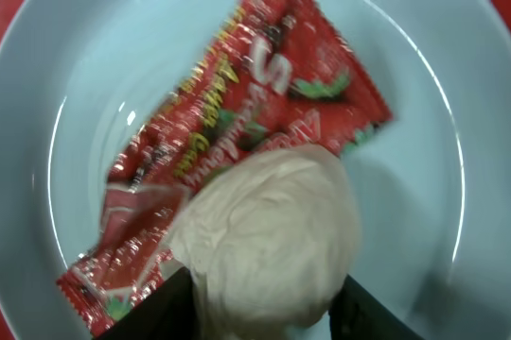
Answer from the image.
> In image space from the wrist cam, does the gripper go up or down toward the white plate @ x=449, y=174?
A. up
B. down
A.
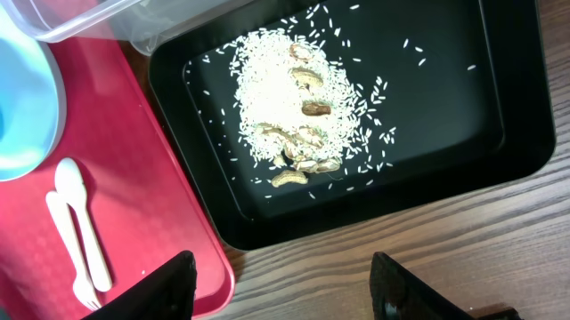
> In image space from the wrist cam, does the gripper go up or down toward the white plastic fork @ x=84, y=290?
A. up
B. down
B.
